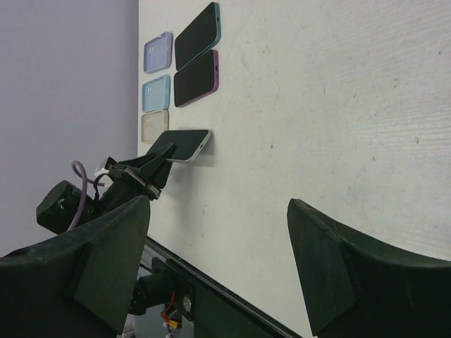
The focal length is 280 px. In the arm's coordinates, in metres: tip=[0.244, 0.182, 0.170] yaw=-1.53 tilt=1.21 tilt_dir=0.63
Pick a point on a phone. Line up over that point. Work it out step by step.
Phone: pixel (201, 35)
Going straight down, the gripper lands at: (377, 191)
Offset right in the picture: about -0.287 m
Offset up in the picture: about 0.256 m
Picture right, in the arm's axes = (cos(yaw), sin(yaw)) = (cos(-1.53), sin(-1.53)) = (0.041, -0.999)
Picture up, in the arm's axes = (-sin(yaw), cos(yaw)) = (0.999, 0.041)
Move = offset right * picture right + offset up * picture up = -0.287 * (0.041, -0.999) + 0.256 * (0.999, 0.041) = (0.244, 0.297) m
Goal = tip + move = (0.244, 0.182) + (0.244, 0.297) = (0.488, 0.479) m
Length of the move = sqrt(0.244^2 + 0.297^2) = 0.384 m
Already lined up (within 0.02 m)? 0.384 >= 0.02, so no
